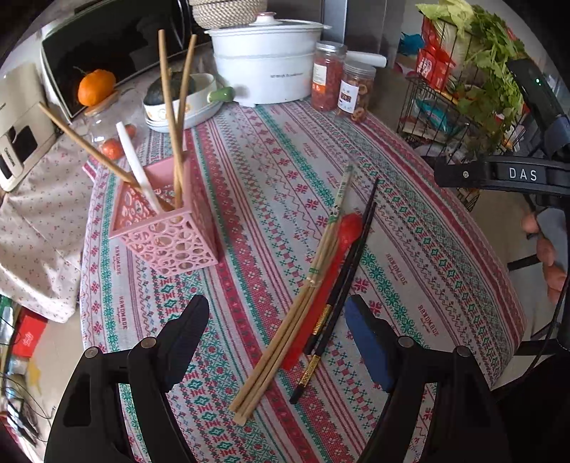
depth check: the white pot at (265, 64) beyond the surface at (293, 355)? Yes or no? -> Yes
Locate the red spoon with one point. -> (328, 285)
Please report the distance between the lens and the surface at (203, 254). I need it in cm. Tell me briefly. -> From where the picture was taken, the surface at (203, 254) is about 20.9 cm away.
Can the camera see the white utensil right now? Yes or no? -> Yes
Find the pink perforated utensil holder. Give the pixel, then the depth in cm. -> (167, 232), 16.2 cm
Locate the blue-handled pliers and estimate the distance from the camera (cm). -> The camera can't see the blue-handled pliers from here.
